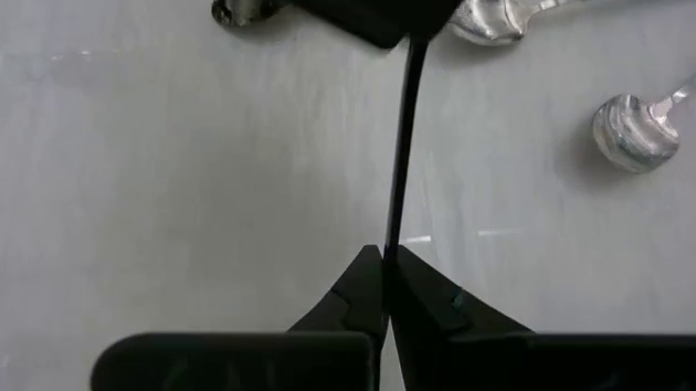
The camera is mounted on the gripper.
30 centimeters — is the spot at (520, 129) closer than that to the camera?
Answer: yes
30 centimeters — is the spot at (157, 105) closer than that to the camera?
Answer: yes
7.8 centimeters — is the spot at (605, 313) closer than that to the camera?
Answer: no
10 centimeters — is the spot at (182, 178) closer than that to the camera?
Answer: no
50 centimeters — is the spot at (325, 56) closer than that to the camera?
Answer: yes
